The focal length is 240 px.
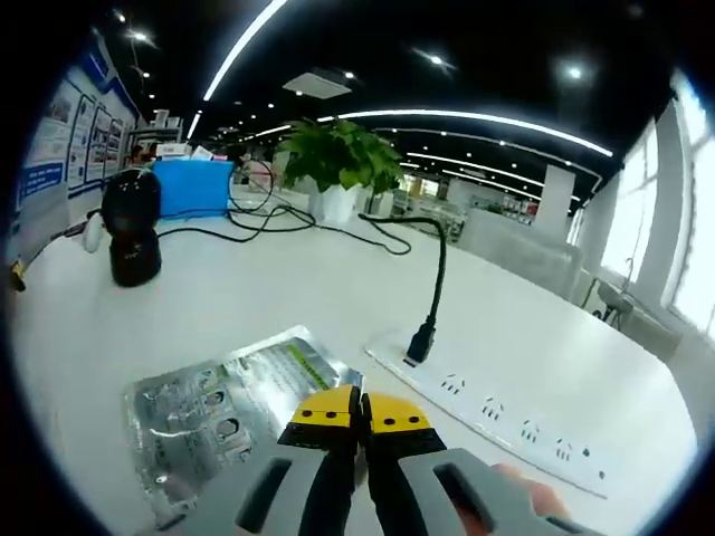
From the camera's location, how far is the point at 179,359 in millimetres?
127

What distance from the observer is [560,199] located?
3490mm

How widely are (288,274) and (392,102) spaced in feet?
14.715

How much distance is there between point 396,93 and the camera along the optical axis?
3.105 metres

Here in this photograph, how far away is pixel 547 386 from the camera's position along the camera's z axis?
182 mm

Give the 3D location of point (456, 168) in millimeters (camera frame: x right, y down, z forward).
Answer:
(2001, -2542, 4907)

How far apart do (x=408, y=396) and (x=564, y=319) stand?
0.428 metres

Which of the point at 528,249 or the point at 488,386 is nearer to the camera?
the point at 488,386

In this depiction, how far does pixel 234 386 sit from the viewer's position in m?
0.124

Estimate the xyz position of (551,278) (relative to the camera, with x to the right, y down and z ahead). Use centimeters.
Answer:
(57.3, 0.7, 59.6)

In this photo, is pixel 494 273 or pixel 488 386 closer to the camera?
pixel 488 386

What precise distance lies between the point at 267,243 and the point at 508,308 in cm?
44.3

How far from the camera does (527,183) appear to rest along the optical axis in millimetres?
4272

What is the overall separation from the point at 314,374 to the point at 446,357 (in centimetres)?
12.6

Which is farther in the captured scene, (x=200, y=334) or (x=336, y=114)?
(x=336, y=114)

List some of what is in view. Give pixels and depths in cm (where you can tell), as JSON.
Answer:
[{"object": "white table", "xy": [279, 285], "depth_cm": 27.4}, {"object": "blue box", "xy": [192, 185], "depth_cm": 42.4}, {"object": "potted plant", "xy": [335, 168], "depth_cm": 55.5}, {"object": "white power strip", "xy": [492, 415], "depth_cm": 14.8}, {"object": "silver foil sheet pack", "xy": [218, 408], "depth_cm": 10.5}, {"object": "scanner", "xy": [133, 228]}]

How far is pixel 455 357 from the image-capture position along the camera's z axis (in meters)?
0.214

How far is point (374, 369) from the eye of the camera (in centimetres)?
18.2
